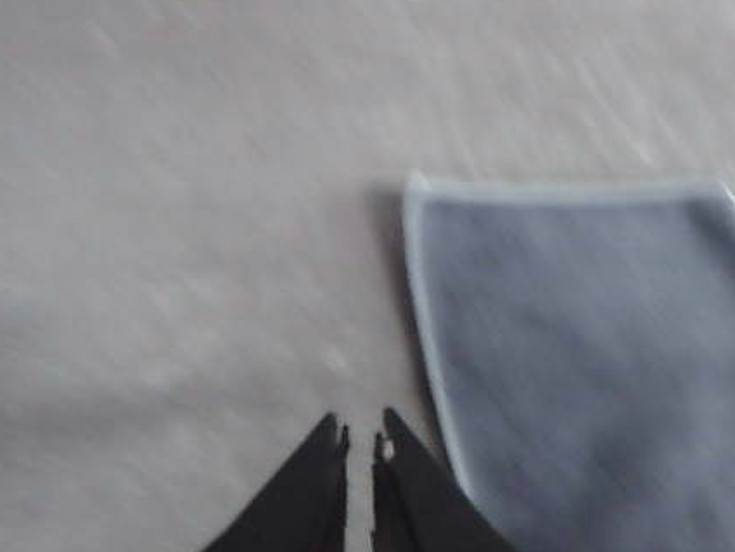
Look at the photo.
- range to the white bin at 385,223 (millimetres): Not visible
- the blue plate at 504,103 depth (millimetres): Not in this picture
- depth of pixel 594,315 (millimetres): 419
